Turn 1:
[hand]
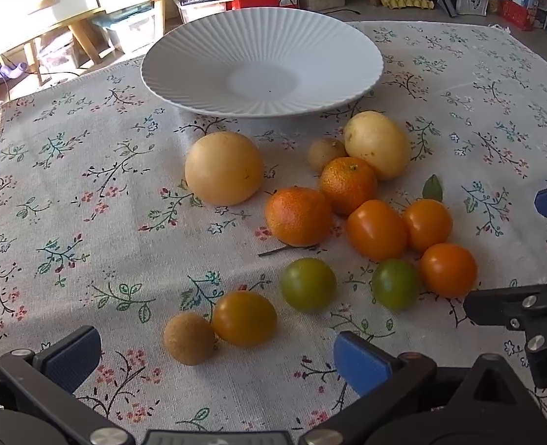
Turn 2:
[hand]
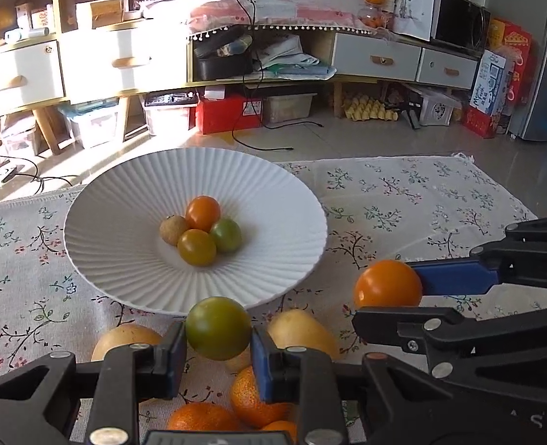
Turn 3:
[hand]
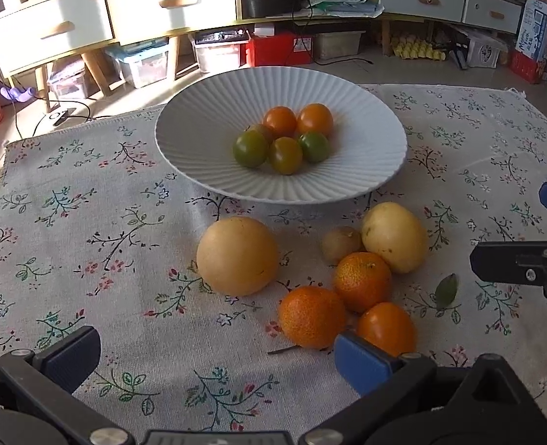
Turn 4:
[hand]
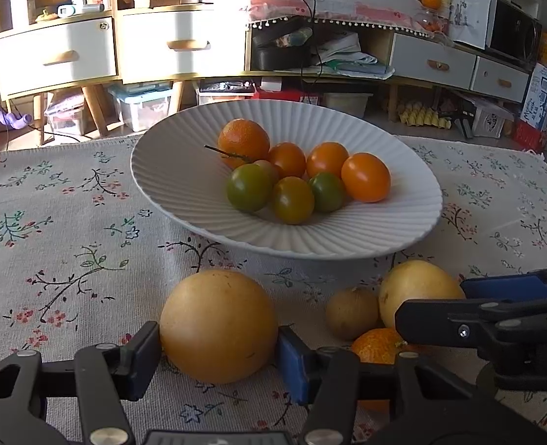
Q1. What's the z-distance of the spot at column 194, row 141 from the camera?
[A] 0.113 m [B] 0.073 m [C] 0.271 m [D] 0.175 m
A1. C

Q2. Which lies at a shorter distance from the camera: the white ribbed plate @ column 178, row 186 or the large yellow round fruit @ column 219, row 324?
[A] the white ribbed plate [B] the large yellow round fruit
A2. B

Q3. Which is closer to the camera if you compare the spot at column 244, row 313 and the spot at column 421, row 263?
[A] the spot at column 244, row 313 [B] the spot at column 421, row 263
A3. A

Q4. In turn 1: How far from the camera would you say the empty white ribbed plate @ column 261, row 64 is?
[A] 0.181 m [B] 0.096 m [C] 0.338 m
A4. C

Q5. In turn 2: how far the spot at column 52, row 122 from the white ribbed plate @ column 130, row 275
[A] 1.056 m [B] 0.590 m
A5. A

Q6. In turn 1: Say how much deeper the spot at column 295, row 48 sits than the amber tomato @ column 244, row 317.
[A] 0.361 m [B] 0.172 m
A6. B

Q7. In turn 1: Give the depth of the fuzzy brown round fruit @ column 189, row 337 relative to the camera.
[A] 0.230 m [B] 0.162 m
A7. B

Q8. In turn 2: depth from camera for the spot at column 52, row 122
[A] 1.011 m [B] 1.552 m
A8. A

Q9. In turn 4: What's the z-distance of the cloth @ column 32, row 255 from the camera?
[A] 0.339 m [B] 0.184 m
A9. B

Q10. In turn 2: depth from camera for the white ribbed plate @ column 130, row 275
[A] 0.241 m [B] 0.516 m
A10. A

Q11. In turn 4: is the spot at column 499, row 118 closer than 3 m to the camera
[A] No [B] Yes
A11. B

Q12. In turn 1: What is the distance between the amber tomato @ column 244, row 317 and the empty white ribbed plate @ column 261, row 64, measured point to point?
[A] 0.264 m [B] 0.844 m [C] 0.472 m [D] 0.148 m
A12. A

